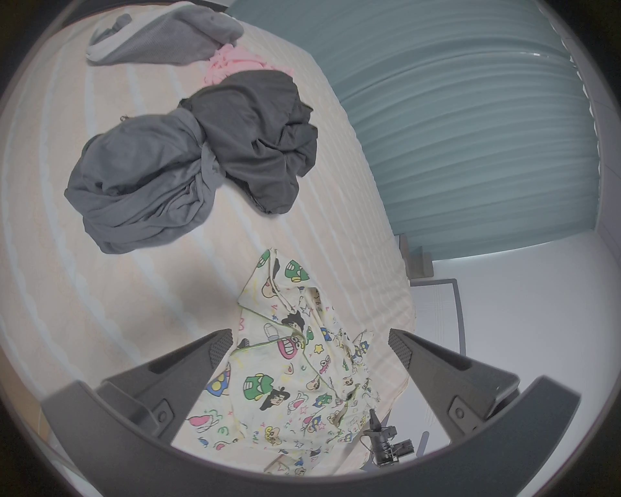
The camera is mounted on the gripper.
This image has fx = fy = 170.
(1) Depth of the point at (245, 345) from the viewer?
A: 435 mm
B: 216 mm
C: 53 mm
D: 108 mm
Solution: B: 216 mm
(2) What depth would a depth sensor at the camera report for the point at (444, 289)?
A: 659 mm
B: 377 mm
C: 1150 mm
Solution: C: 1150 mm
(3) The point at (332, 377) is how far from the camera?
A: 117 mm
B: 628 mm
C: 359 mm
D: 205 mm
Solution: C: 359 mm
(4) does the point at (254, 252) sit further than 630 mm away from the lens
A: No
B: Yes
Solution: A: No
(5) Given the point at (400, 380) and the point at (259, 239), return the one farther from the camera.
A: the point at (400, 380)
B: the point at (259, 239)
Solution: A: the point at (400, 380)
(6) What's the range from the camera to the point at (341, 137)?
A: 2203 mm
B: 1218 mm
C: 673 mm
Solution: C: 673 mm
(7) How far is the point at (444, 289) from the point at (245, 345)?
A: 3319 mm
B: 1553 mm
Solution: B: 1553 mm
